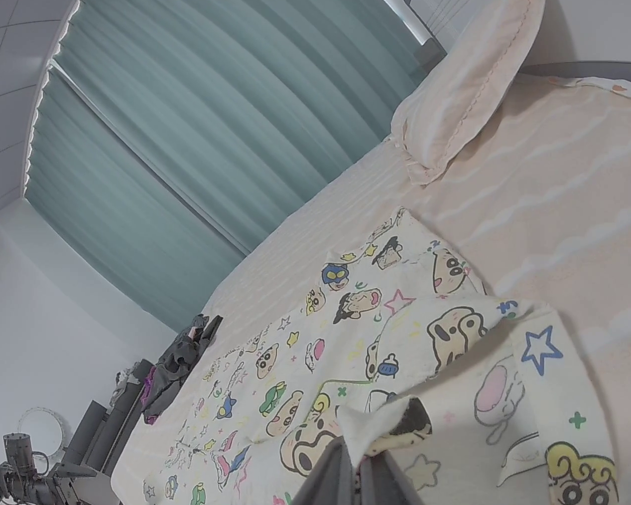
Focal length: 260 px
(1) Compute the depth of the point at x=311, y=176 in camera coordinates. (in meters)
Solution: 1.641 m
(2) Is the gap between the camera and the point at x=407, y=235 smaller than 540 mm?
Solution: yes
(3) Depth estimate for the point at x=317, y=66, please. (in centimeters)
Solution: 133.6 cm
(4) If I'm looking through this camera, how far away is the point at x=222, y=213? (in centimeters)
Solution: 187.1 cm
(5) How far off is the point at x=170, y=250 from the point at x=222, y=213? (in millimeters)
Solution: 651 mm
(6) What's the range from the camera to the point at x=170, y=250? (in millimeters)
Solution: 2091 mm
